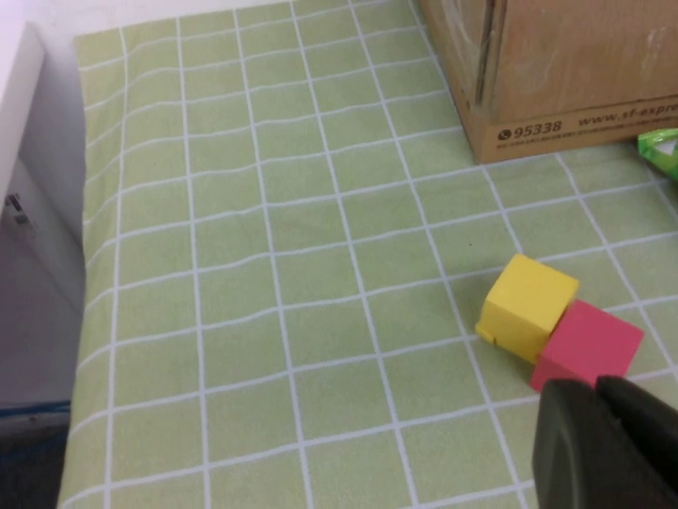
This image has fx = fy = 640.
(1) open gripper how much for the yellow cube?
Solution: 3.5 cm
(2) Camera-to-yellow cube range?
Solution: 32.2 cm
